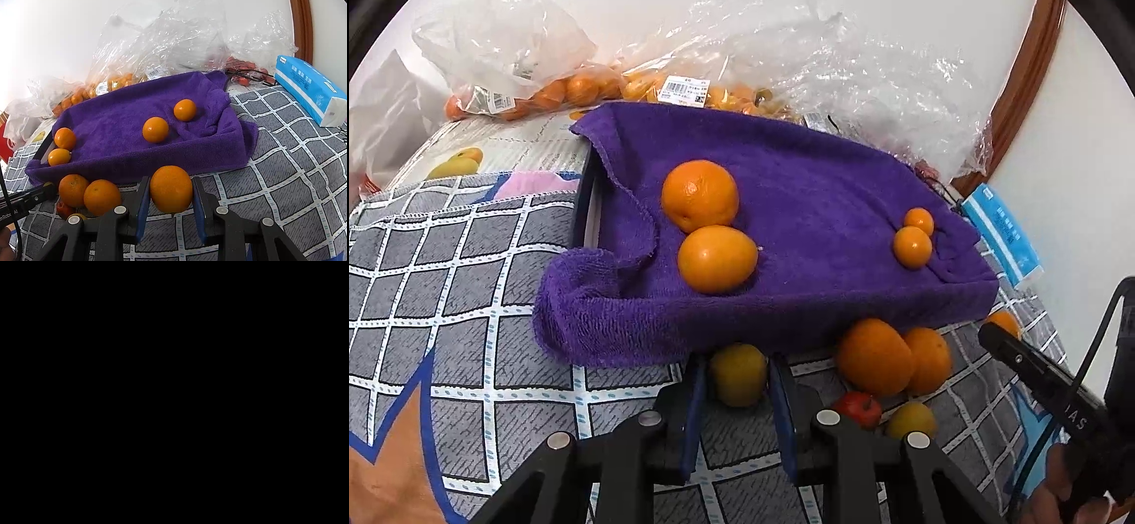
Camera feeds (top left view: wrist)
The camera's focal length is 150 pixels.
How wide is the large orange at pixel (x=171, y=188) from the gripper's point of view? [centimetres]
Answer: Approx. 3.0 cm.
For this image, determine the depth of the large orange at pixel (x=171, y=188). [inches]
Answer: Approx. 3.9 in.
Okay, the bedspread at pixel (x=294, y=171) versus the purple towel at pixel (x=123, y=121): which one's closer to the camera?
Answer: The bedspread.
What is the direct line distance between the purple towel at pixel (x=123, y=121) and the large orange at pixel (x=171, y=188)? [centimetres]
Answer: Approx. 19.5 cm.
